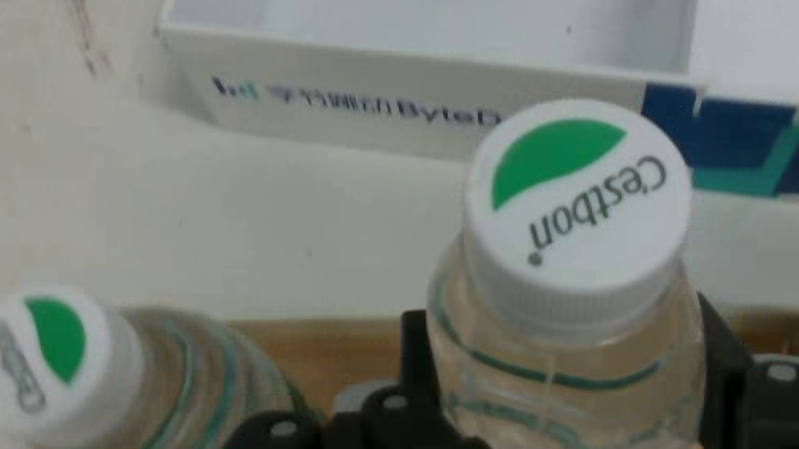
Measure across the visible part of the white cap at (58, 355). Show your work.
Actual size ≈ 2.9 cm
Edges: (19, 434), (87, 297)
Size in the image = √((87 − 19)² + (434 − 297)²) = 153 px
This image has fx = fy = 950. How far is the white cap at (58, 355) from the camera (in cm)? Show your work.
Distance from the camera = focal length × actual size / size in the image = 950 × 2.9 / 153 = 18.0 cm
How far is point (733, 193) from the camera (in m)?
0.386
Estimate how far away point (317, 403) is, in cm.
36.9
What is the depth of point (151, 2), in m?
0.463
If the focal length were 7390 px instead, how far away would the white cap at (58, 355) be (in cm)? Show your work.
Distance from the camera = focal length × actual size / size in the image = 7390 × 2.9 / 153 = 140.1 cm
